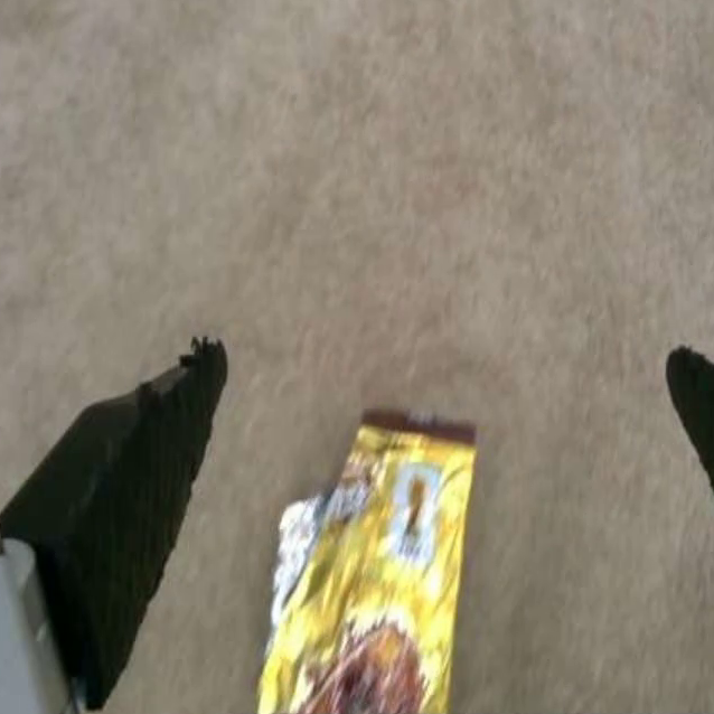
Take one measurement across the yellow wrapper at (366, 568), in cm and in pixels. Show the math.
Physical size ~ 6.2 cm
Edges: (305, 562), (459, 578)
Size in pixels = sqrt((459 - 305)**2 + (578 - 562)**2) = 155 px
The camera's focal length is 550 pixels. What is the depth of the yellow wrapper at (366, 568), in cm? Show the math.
Distance from the camera = focal length * physical size / size in pixels = 550 * 6.2 / 155 = 22.0 cm
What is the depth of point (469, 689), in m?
0.226
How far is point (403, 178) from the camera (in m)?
0.289
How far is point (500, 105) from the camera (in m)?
0.312
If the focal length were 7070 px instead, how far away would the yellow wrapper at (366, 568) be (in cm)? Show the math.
Distance from the camera = focal length * physical size / size in pixels = 7070 * 6.2 / 155 = 282.8 cm
